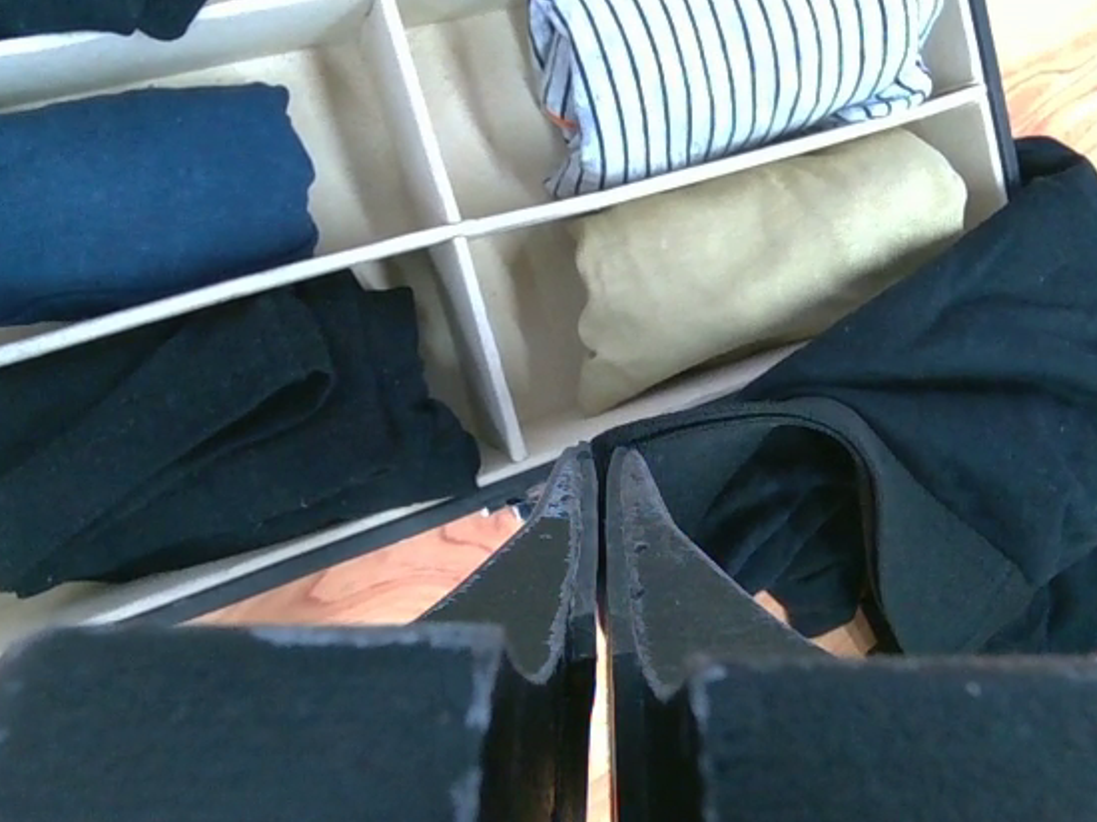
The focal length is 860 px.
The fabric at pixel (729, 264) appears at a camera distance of 0.229 m.
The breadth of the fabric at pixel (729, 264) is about 0.047 m.
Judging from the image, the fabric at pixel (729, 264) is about 0.114 m long.
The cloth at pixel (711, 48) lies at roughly 0.209 m from the camera.
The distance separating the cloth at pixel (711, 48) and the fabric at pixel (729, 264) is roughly 0.054 m.
